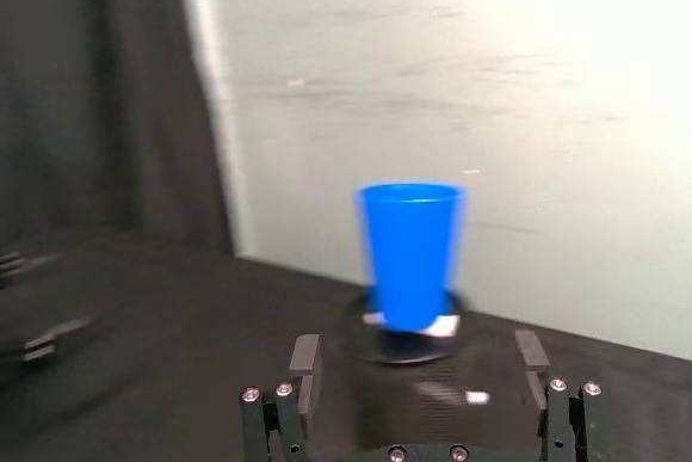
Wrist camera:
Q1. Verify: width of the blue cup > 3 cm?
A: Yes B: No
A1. A

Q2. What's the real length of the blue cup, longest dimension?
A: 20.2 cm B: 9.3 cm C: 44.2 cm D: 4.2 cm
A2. B

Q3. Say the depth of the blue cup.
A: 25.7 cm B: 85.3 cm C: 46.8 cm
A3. A

